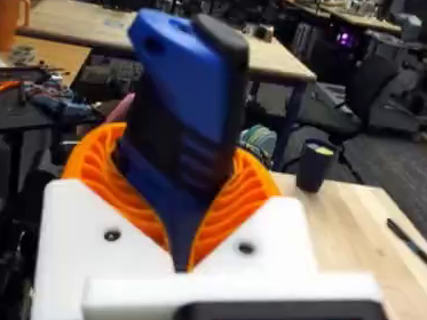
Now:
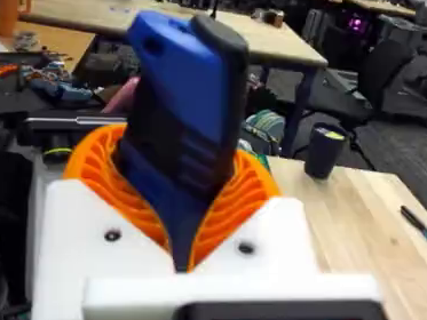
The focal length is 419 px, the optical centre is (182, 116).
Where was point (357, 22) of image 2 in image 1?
[345, 36]
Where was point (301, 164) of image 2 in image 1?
[292, 177]
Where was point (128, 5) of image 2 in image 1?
[122, 19]
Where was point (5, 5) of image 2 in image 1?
[3, 20]
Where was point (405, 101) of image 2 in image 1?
[392, 115]
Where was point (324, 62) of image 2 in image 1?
[313, 76]
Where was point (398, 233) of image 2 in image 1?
[385, 245]
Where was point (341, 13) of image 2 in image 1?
[329, 27]
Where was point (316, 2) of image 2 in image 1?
[304, 17]
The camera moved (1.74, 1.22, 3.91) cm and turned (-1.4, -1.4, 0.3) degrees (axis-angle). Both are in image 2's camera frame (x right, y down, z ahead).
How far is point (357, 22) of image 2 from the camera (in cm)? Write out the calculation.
Same point in image 1: (345, 36)
Lens distortion: small
Without the rotation = (345, 36) rotated by (1.4, 1.4, -0.3) degrees = (357, 24)
Shift in y = 24 − 22 = 2 px, too small to triangulate
Depth by eye ≈ 358.0 cm
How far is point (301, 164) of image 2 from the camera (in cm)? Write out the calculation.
Same point in image 1: (292, 177)
Lens distortion: small
Without the rotation = (292, 177) rotated by (1.4, 1.4, -0.3) degrees = (303, 166)
Shift in x = 303 − 301 = 2 px, too small to triangulate
Depth by eye ≈ 93.4 cm
